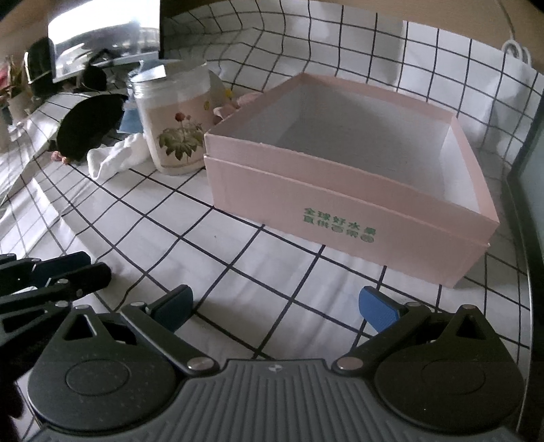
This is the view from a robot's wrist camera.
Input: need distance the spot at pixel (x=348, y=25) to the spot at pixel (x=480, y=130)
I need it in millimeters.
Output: 223 millimeters
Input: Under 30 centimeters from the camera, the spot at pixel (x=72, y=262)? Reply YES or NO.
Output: YES
